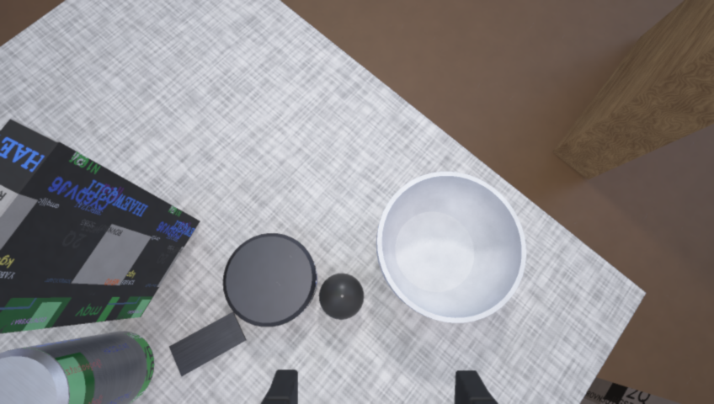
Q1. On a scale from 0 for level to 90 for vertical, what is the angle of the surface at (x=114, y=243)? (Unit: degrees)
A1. 90

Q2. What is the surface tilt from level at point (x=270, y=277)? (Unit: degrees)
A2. 0

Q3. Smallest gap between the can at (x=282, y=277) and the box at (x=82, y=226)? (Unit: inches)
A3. 2

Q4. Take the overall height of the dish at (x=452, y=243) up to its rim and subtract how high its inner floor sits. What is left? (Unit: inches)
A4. 2

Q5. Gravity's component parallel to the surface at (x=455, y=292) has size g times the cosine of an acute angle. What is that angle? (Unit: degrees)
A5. 42

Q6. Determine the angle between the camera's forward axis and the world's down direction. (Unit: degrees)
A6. 15

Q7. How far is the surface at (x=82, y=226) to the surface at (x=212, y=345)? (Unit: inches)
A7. 7

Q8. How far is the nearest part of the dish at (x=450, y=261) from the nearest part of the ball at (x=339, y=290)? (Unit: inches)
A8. 1

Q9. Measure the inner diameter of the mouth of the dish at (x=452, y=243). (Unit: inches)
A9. 5

